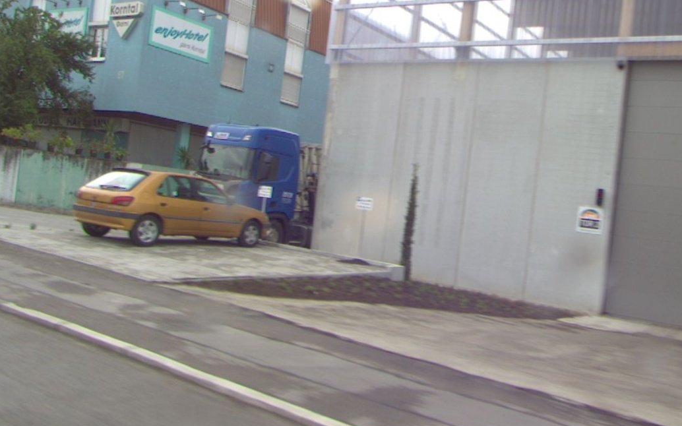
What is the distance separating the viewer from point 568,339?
11.1 meters

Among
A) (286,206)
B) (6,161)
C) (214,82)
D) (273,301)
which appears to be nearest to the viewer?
(273,301)

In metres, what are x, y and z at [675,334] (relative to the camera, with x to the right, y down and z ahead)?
(7.45, 2.62, 13.68)

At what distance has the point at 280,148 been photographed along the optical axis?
19709mm

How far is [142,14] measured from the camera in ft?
86.7

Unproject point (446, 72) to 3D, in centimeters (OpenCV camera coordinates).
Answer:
(296, -374, 1783)

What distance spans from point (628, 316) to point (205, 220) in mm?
9808

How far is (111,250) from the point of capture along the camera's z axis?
11735mm

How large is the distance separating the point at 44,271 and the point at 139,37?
63.3ft

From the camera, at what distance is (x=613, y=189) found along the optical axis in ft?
48.7

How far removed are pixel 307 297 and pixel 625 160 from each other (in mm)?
8971

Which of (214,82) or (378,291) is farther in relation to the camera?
(214,82)

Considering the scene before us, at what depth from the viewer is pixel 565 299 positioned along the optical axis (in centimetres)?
1540

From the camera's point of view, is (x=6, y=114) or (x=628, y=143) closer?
(x=628, y=143)

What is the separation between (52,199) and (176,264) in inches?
608

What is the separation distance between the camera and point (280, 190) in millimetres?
19815

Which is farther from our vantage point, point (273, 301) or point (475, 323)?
point (475, 323)

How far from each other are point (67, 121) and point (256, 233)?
69.2 feet

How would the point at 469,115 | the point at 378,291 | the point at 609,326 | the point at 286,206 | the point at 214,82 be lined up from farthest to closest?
1. the point at 214,82
2. the point at 286,206
3. the point at 469,115
4. the point at 609,326
5. the point at 378,291

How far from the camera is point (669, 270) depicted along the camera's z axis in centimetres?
1422

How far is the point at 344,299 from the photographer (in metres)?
10.9

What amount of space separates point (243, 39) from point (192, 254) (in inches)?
777

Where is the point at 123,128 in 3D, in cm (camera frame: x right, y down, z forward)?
(-924, -351, 2973)
